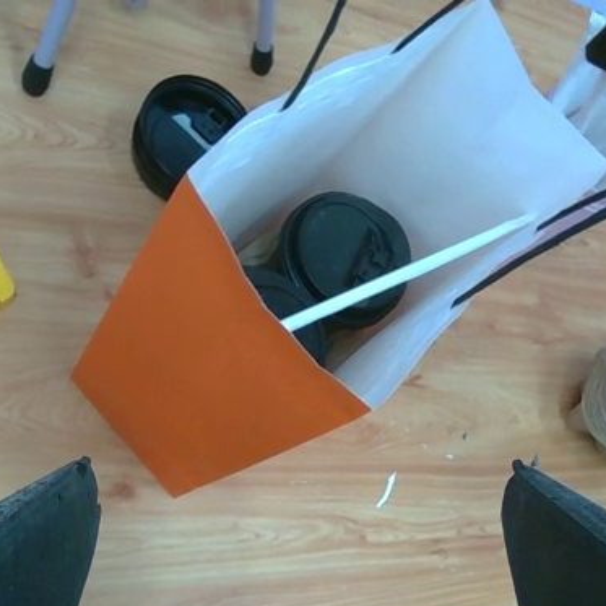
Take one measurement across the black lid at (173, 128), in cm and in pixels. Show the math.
Physical size ≈ 9.0 cm
Edges: (137, 168), (215, 83)
Size in the image = √((215 − 137)² + (168 − 83)²) = 115 px
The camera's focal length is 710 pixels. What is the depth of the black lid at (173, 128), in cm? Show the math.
Distance from the camera = focal length × physical size / size in the image = 710 × 9.0 / 115 = 55.6 cm
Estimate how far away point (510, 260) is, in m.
0.323
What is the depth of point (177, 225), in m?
0.268
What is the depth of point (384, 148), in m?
0.430
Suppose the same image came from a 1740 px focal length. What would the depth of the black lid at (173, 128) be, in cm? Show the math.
Distance from the camera = focal length × physical size / size in the image = 1740 × 9.0 / 115 = 136.2 cm
